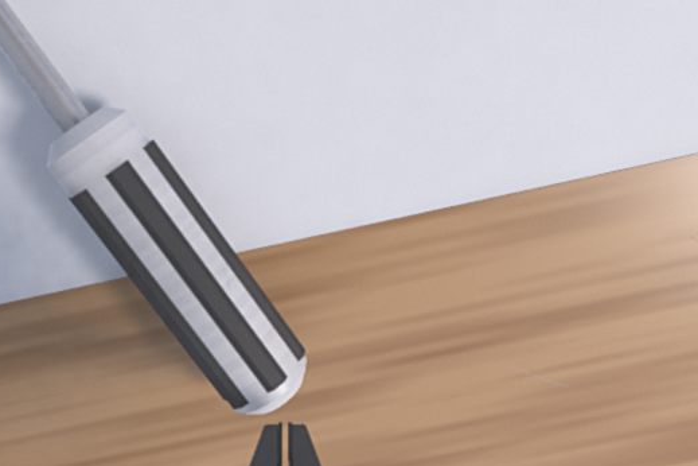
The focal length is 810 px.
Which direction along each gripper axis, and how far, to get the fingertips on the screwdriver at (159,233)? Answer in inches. left 0.9, up 1.4 and forward 0.3
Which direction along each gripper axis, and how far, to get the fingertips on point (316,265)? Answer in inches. right 0.3, up 1.0 and forward 1.0
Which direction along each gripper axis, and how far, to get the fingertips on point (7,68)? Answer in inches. left 2.1, up 2.5 and forward 1.0
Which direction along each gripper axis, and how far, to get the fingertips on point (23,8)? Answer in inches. left 2.0, up 3.0 and forward 1.0
